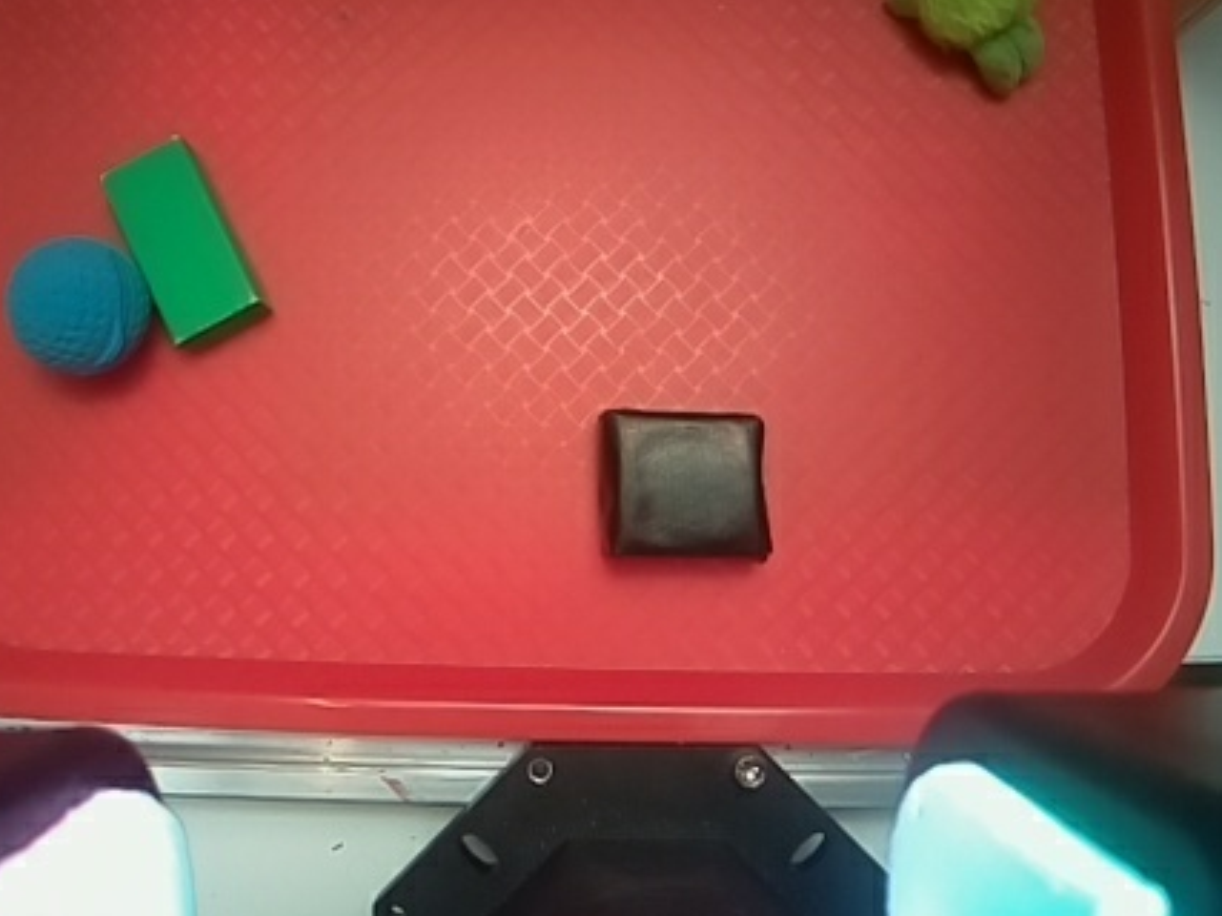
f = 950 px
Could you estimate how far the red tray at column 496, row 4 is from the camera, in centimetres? 31.8 cm
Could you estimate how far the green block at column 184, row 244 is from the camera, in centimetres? 30.0 cm
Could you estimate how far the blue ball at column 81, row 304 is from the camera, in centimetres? 28.8 cm
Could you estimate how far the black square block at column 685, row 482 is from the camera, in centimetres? 28.5 cm
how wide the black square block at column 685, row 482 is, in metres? 0.049 m
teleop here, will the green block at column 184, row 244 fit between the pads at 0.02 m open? no
